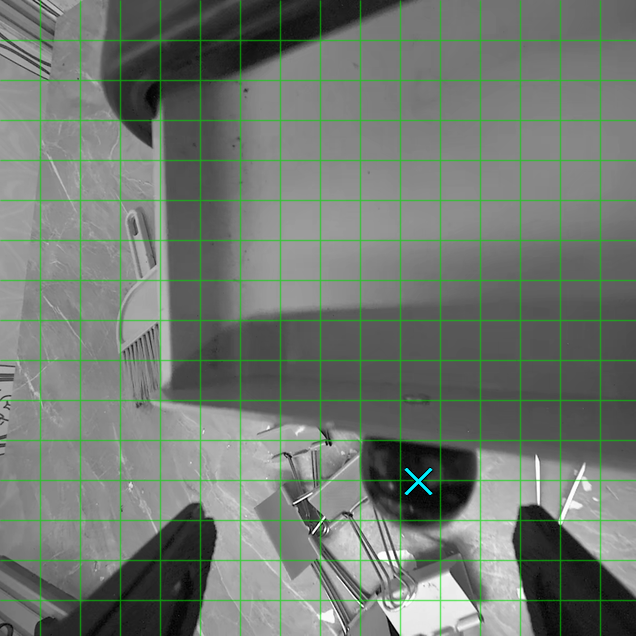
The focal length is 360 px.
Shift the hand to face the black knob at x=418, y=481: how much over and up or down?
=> 1.4 centimetres to the right, 1.7 centimetres up
